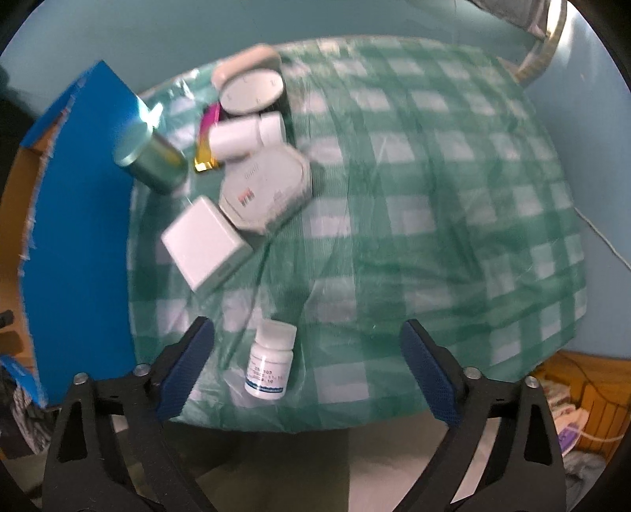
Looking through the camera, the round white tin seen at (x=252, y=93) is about 169 mm away.
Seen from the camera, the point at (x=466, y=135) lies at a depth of 171 mm.
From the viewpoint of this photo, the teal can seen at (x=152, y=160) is 150 mm away.
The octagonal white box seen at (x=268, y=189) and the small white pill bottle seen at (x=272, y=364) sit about 114 mm from each other.
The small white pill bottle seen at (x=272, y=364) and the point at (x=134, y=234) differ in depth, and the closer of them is the small white pill bottle seen at (x=272, y=364).
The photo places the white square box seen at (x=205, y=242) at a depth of 151 mm.
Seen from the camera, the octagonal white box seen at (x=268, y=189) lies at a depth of 159 mm.
